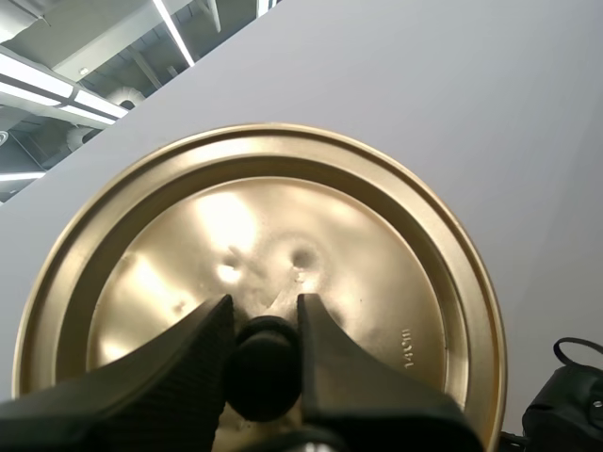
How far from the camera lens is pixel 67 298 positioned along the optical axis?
0.150 meters

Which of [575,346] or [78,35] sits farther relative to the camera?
[78,35]

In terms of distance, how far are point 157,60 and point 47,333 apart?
347.6cm

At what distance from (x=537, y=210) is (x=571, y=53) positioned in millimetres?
207

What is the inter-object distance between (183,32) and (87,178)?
3.282 m

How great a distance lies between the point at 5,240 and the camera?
1.298ft

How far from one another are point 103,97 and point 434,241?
352.2 cm

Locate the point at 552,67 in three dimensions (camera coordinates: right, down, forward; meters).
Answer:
(0.316, -0.204, 0.469)

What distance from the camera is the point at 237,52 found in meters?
0.407

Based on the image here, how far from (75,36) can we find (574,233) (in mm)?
3012

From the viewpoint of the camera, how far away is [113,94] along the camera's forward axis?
306.4 centimetres

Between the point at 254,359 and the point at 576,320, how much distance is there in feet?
2.011

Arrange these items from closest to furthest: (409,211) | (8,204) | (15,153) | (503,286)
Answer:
(409,211)
(8,204)
(503,286)
(15,153)

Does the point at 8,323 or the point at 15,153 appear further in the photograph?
the point at 15,153

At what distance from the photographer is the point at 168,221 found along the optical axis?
0.165m

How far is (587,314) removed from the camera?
0.548m

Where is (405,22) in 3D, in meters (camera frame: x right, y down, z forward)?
(0.115, -0.241, 0.431)

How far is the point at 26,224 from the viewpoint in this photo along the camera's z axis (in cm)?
39.6

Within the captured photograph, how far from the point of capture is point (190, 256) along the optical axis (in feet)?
0.527

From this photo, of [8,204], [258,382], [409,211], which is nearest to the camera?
[258,382]

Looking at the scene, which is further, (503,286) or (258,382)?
(503,286)

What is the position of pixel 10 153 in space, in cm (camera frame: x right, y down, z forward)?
(-236.6, -56.6, 288.5)

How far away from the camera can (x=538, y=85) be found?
470 mm
